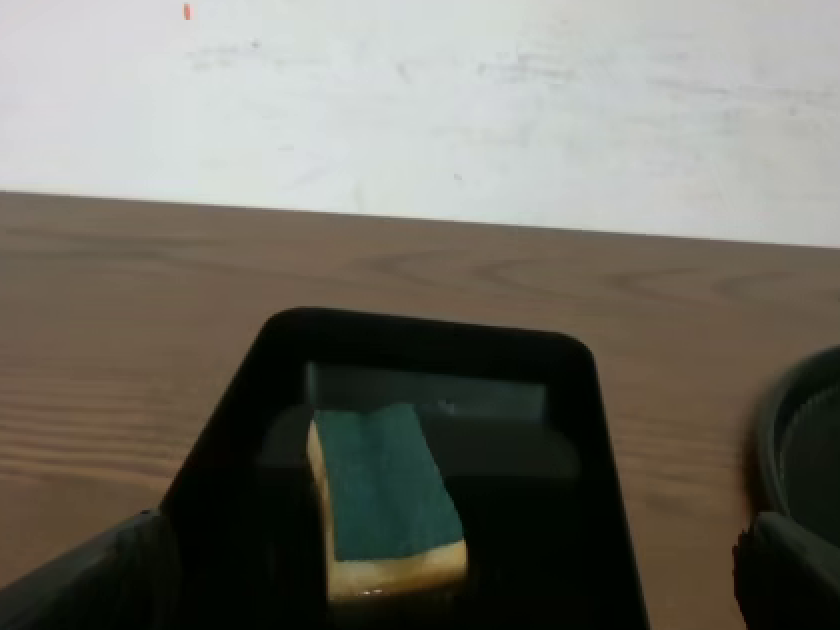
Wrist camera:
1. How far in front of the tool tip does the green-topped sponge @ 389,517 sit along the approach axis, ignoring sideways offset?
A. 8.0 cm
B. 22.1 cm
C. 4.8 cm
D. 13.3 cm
D
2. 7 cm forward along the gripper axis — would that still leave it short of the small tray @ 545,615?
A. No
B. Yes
B
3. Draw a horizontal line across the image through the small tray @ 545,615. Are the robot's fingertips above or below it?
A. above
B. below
A
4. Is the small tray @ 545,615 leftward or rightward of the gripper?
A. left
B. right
B
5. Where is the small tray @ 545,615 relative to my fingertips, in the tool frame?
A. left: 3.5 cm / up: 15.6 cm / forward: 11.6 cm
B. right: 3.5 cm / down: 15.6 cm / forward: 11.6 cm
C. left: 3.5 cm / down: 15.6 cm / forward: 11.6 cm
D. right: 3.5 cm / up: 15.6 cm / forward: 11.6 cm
B
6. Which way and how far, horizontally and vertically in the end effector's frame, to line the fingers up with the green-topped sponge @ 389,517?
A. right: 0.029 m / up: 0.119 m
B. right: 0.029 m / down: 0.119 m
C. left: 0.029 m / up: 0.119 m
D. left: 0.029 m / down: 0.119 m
D
